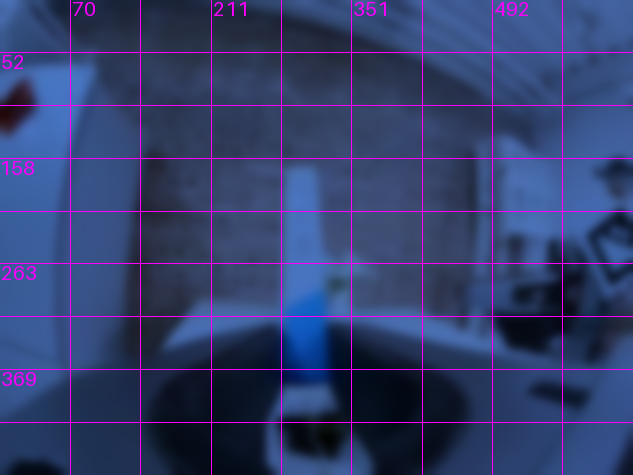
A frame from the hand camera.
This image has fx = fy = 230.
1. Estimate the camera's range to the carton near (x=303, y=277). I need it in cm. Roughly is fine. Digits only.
12
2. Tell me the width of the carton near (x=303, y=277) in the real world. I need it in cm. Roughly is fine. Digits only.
2
